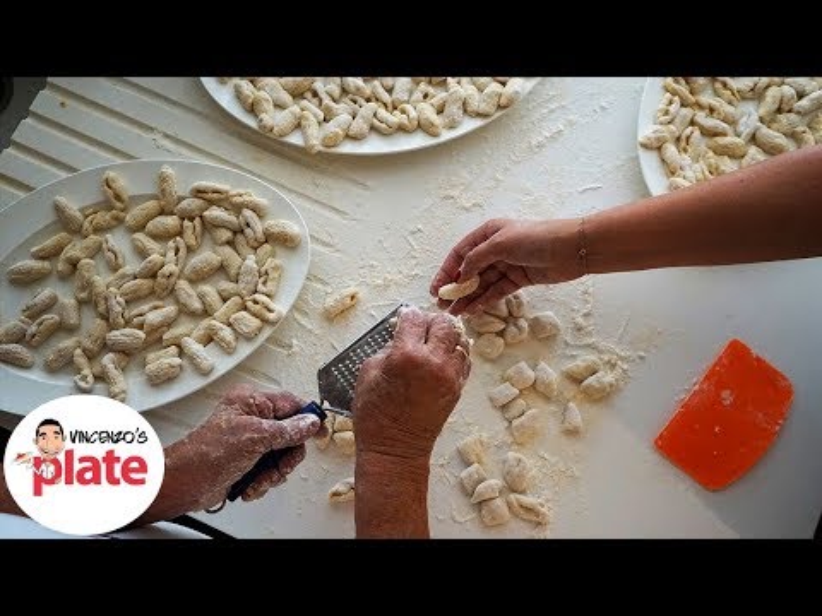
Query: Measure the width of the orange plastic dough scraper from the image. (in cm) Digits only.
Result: 8.4
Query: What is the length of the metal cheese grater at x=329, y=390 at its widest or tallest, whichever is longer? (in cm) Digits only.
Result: 24.5
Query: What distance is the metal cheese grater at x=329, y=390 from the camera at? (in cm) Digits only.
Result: 103.2
